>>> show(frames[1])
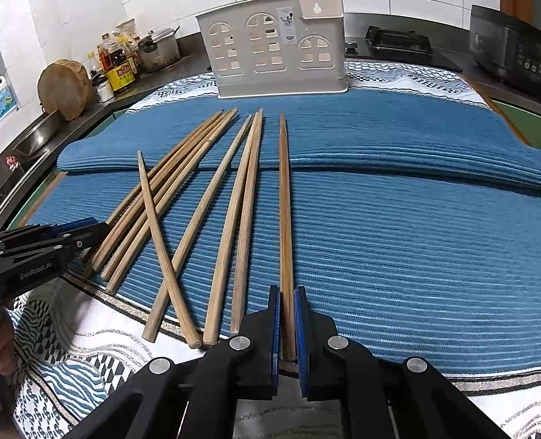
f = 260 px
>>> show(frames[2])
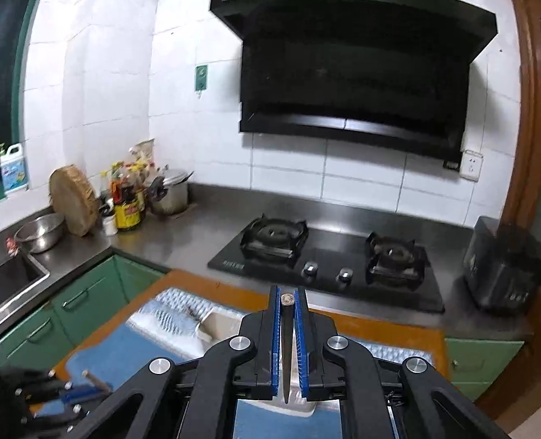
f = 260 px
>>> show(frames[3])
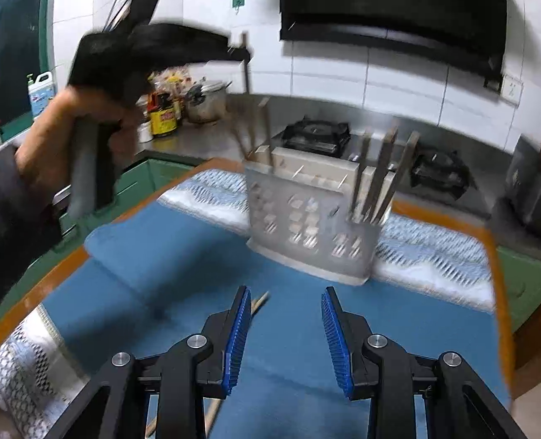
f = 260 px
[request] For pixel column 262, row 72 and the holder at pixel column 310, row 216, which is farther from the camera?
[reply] pixel column 262, row 72
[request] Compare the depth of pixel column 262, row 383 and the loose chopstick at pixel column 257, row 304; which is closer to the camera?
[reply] pixel column 262, row 383
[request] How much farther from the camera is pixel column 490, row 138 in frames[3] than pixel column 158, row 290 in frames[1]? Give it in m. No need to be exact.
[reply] 0.57 m
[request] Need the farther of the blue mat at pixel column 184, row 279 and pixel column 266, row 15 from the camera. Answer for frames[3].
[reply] pixel column 266, row 15
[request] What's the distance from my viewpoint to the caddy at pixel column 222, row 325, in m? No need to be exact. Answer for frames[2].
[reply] 0.39 m
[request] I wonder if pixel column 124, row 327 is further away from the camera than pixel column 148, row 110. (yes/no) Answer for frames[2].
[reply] no
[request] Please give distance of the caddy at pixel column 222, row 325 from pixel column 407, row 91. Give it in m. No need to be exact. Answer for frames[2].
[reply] 0.91 m
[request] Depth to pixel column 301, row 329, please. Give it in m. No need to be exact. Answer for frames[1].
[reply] 0.08 m
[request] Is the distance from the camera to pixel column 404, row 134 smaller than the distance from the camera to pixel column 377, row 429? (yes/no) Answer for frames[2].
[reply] no
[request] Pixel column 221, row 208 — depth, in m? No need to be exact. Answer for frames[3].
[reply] 0.50 m
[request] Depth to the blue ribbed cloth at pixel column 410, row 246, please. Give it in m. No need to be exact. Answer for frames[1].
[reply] 0.14 m
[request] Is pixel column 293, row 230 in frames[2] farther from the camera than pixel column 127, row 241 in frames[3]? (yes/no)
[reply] yes
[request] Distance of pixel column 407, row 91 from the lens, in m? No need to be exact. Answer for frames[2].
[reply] 0.73 m
